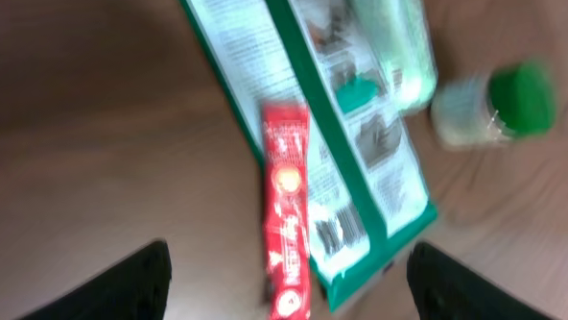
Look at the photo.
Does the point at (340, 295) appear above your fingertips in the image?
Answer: no
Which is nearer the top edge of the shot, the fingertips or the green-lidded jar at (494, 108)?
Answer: the green-lidded jar at (494, 108)
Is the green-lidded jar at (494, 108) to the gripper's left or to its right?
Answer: right
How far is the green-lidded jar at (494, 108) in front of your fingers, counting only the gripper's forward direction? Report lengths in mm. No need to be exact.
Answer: 185 millimetres
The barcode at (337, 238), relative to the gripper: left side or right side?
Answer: right
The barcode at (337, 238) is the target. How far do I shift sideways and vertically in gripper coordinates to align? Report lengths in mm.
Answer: right: 38 millimetres, down: 92 millimetres
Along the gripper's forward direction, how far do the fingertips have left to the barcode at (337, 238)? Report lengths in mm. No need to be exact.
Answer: 109 millimetres
